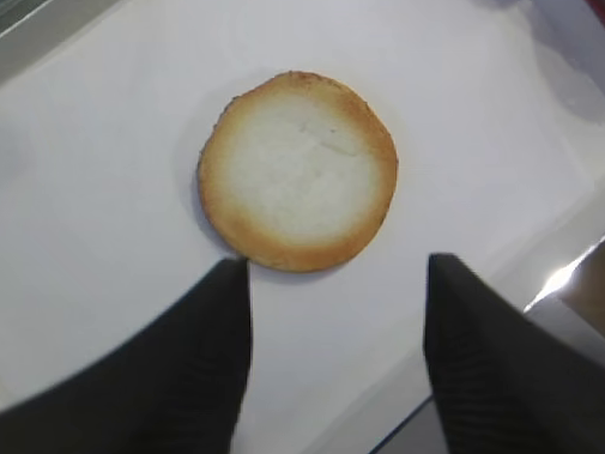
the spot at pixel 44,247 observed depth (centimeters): 28.5
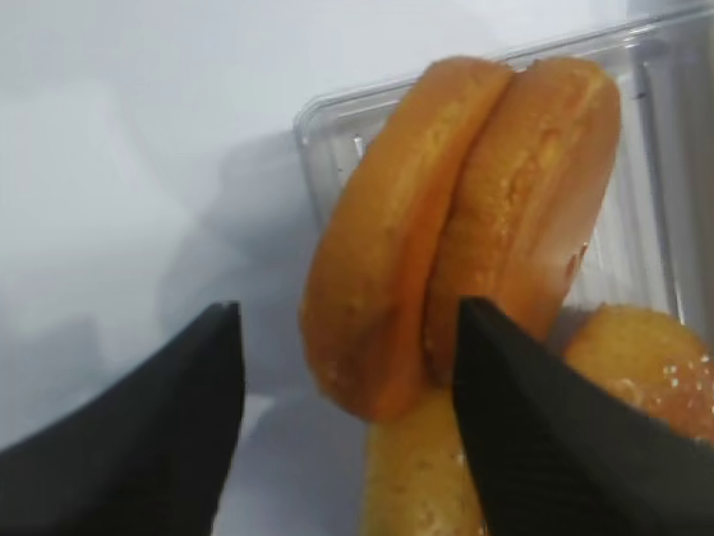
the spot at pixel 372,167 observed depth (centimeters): 12.8
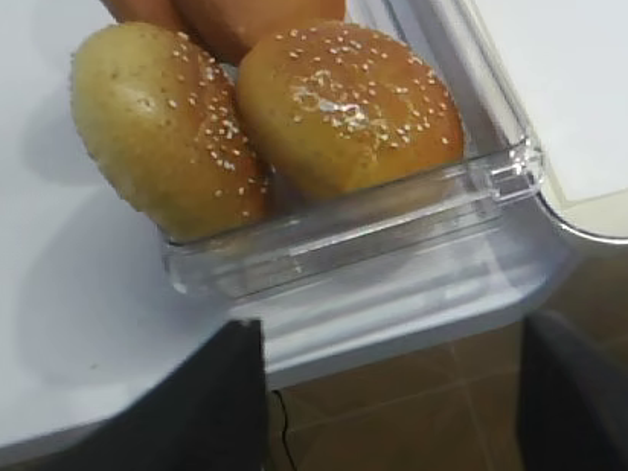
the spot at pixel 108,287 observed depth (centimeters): 31.4
